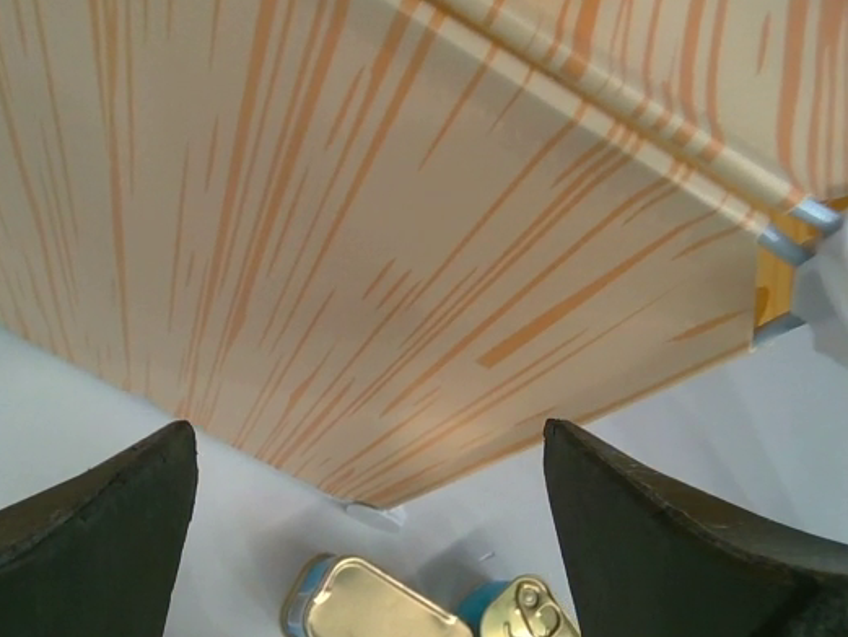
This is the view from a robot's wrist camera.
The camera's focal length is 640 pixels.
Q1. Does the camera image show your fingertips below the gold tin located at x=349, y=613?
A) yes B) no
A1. B

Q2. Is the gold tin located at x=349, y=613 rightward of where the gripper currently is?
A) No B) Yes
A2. A

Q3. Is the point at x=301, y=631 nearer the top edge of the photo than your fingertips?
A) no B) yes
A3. A

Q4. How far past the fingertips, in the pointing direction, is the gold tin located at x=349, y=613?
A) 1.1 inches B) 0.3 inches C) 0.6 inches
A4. A

